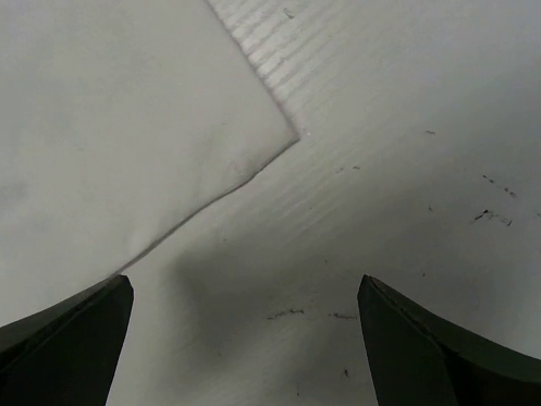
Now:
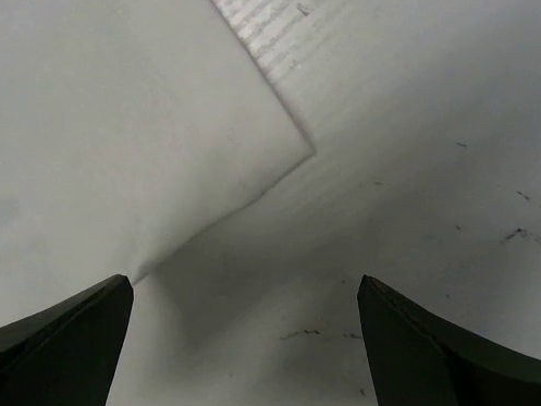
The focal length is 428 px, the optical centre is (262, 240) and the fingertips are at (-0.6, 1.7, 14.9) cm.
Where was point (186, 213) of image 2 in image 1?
[182, 195]
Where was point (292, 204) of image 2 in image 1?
[279, 187]
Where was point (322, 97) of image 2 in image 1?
[306, 90]
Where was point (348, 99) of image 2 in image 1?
[329, 92]
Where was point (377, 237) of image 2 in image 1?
[357, 219]
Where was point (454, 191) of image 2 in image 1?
[425, 174]
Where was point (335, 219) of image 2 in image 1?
[319, 201]
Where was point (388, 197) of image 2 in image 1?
[366, 181]
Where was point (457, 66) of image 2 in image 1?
[424, 65]
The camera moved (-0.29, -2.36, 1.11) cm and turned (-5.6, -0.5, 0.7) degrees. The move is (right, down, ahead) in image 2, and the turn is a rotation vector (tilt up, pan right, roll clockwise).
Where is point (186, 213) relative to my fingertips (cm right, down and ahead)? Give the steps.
Same point in image 1: (182, 195)
Lens distortion: small
Without the rotation = (182, 195) rotated by (5.6, 0.5, -0.7) degrees = (184, 153)
Shift in y = 153 − 213 = -60 px
Pixels from centre = 153 − 240 = -87 px
Depth = (focal length × move down − pixels from centre × move ahead) ÷ shift = (428 × (-2.36) − (-87) × 1.11) ÷ (-60) = (-1010.08 − (-96.57)) ÷ (-60) = -913.51 ÷ (-60) = 15.2 cm
Right of the camera = (x − centre x) × depth ÷ focal length = (186 − 262) × 15.2 ÷ 428 = -2.7 cm
Down from the camera = (y − centre y) × depth ÷ focal length = (213 − 240) × 15.2 ÷ 428 = -1.0 cm
Offset = (right, down, depth) − fingertips = (-2.7, -1.0, 15.2) − (-0.6, 1.7, 14.9) = (-2.1, -2.7, 0.3) cm
Between the fingers? no
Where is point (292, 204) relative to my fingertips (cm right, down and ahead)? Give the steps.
Same point in image 1: (279, 187)
Lens distortion: small
Without the rotation = (279, 187) rotated by (5.6, 0.5, -0.7) degrees = (282, 144)
Shift in y = 144 − 204 = -60 px
Pixels from centre = 144 − 240 = -96 px
Depth = (focal length × move down − pixels from centre × move ahead) ÷ shift = (428 × (-2.36) − (-96) × 1.11) ÷ (-60) = (-1010.08 − (-106.56)) ÷ (-60) = -903.52 ÷ (-60) = 15.1 cm
Right of the camera = (x − centre x) × depth ÷ focal length = (292 − 262) × 15.1 ÷ 428 = 1.1 cm
Down from the camera = (y − centre y) × depth ÷ focal length = (204 − 240) × 15.1 ÷ 428 = -1.3 cm
Offset = (right, down, depth) − fingertips = (1.1, -1.3, 15.1) − (-0.6, 1.7, 14.9) = (1.7, -3.0, 0.2) cm
Between the fingers? no
